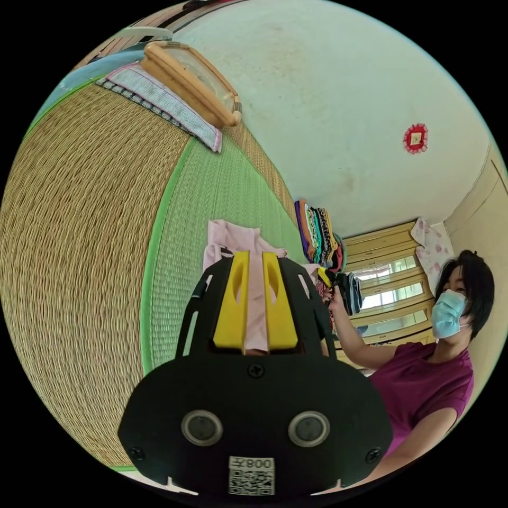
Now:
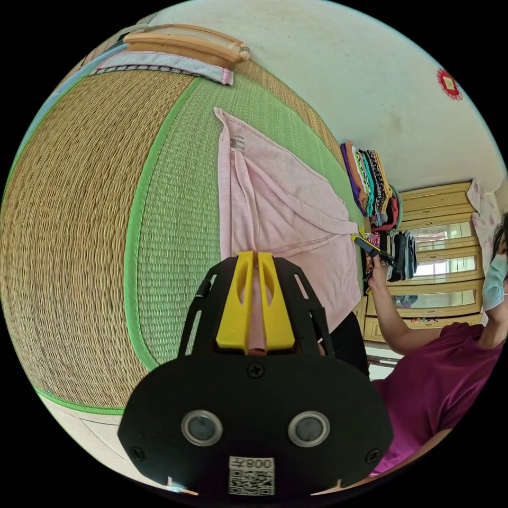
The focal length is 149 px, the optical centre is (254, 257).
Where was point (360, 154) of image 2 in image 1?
[311, 212]
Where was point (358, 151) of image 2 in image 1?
[310, 208]
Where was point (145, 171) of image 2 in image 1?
[148, 261]
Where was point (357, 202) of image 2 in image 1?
[306, 255]
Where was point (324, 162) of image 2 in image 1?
[281, 225]
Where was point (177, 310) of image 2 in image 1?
hidden
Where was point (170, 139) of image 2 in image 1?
[168, 223]
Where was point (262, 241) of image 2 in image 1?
hidden
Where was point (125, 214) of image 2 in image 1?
[133, 306]
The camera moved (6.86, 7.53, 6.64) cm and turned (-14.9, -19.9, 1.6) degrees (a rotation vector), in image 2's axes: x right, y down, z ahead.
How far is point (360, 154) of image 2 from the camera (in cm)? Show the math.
Same point in image 1: (311, 212)
Lens distortion: too large to triangulate
Depth by eye: about 84.5 cm
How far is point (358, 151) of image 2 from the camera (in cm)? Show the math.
Same point in image 1: (310, 208)
Lens distortion: too large to triangulate
Depth by eye: about 85.5 cm
